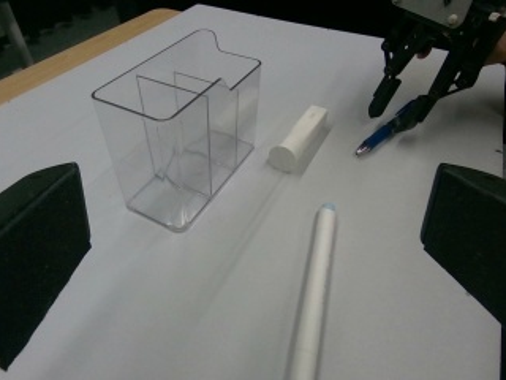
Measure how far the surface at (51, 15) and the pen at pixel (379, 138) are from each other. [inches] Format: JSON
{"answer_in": 97.4}
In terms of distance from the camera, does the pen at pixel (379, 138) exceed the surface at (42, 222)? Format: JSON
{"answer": true}
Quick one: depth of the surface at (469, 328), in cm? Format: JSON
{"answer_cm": 22.1}
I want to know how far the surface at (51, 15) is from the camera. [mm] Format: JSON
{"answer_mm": 2082}
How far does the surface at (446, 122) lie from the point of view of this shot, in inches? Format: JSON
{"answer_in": 15.1}
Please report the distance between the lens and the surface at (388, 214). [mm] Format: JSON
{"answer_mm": 285}
